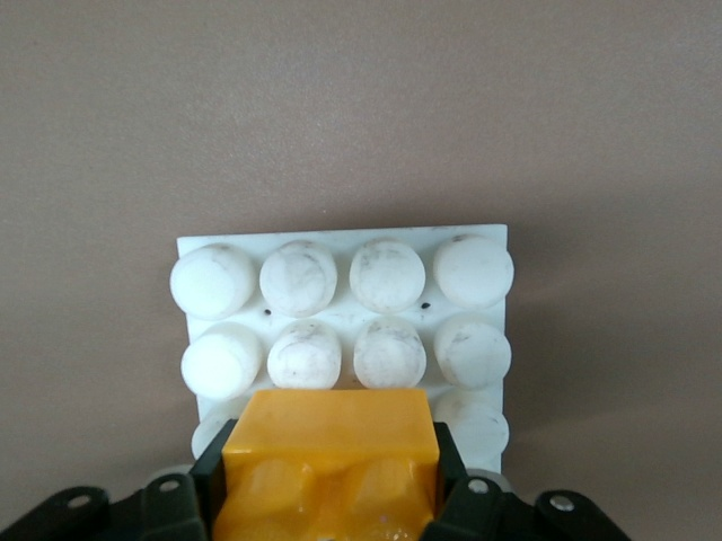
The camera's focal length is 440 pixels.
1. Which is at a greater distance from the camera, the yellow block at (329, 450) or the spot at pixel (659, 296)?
The spot at pixel (659, 296)
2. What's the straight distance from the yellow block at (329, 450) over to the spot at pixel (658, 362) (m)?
0.153 meters
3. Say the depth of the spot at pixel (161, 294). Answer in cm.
18.0 centimeters
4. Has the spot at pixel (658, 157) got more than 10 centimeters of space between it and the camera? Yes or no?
Yes
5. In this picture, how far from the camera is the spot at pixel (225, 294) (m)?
0.156 meters
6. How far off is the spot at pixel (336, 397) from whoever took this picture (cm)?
15.2 centimeters
